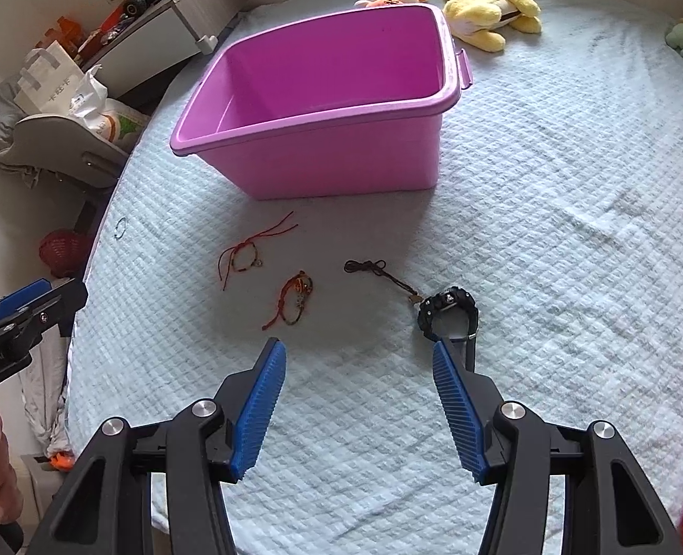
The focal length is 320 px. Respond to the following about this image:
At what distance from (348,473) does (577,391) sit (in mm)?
297

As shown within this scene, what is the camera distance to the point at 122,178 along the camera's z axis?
693 millimetres

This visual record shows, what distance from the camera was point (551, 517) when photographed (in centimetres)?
24.8

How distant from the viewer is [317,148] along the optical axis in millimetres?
352

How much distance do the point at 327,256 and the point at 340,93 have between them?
30.5 cm

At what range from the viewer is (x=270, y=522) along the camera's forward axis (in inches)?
13.63

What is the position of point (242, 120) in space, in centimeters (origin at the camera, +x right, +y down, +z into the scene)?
(-17.3, -26.8, 49.0)

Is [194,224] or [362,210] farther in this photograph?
[194,224]

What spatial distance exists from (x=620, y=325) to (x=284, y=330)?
45.4cm

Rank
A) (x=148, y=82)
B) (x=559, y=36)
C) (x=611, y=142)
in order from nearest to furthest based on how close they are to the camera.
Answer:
1. (x=611, y=142)
2. (x=559, y=36)
3. (x=148, y=82)

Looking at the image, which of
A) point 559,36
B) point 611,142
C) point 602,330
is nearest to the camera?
point 602,330

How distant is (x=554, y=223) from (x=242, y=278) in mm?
457

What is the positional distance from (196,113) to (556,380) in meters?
0.59

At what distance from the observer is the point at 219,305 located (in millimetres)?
477

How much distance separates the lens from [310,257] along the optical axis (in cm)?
45.6

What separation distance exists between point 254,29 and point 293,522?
1.22 meters

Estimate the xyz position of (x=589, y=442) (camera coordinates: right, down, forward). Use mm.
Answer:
(66, 45, 59)

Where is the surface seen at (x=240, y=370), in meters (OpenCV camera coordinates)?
(-0.145, 0.132, 0.433)

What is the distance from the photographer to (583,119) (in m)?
0.40

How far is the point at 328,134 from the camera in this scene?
32.2cm

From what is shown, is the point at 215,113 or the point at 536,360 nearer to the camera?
the point at 536,360

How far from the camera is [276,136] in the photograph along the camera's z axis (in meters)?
0.33

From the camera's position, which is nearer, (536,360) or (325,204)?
(536,360)
